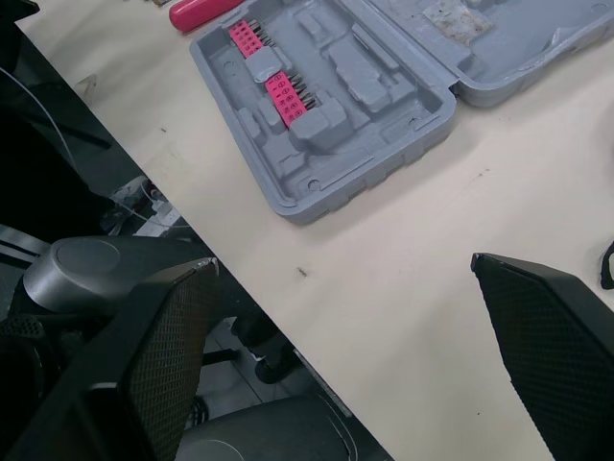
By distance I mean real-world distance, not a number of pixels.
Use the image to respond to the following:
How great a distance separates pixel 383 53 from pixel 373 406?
0.706 ft

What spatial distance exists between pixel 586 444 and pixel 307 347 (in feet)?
0.476

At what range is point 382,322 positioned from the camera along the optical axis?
0.192m

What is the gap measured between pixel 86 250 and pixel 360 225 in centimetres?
31.1

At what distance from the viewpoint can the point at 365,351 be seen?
190 mm

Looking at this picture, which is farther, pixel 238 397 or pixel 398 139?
pixel 238 397

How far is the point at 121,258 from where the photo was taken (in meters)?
0.395

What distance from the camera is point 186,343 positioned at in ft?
0.260

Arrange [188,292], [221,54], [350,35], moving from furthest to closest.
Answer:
[221,54]
[350,35]
[188,292]

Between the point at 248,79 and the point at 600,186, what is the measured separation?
237mm

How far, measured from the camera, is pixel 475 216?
19.9 cm

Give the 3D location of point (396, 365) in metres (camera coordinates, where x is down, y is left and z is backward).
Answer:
(0.065, -0.042, -0.183)

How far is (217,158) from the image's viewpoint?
0.274 m

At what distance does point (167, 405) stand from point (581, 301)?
3.11 inches

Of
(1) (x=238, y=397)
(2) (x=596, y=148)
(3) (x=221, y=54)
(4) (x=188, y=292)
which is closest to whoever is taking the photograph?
(4) (x=188, y=292)

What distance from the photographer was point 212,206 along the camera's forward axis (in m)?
0.255

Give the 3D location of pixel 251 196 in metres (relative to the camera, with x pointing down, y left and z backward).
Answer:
(-0.023, 0.038, -0.249)

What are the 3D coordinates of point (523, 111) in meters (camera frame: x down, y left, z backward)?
(-0.069, -0.123, -0.216)

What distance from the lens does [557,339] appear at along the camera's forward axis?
0.069m

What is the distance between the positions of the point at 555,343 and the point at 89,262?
406mm

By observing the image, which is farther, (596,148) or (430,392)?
(596,148)

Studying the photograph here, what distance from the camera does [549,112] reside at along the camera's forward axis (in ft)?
0.690

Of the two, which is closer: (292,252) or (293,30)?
(292,252)
